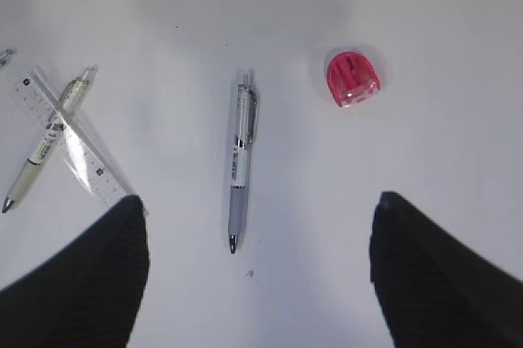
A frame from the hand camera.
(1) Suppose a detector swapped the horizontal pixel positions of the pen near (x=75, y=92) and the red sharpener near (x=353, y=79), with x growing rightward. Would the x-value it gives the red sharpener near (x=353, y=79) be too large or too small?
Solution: Too small
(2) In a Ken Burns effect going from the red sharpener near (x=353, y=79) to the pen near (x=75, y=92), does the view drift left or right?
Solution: Left
